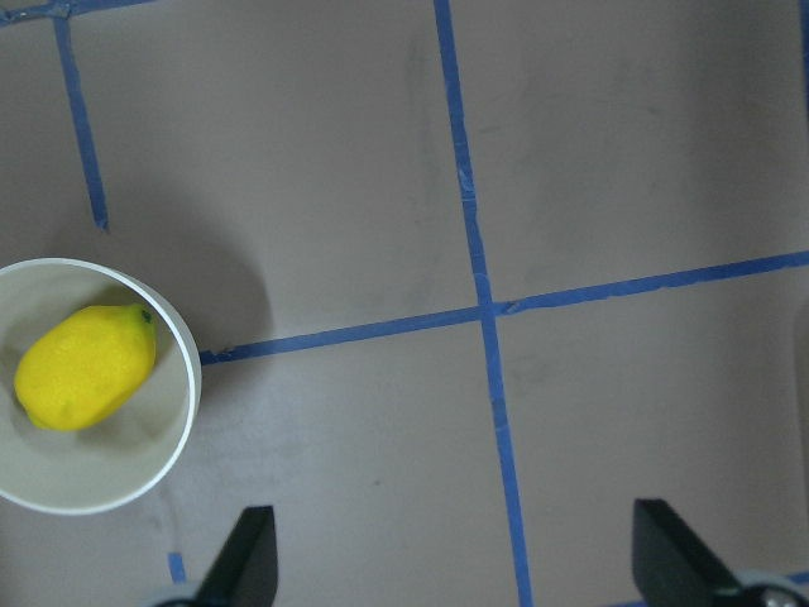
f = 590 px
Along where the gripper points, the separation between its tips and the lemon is 21.8 centimeters.
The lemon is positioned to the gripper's left.
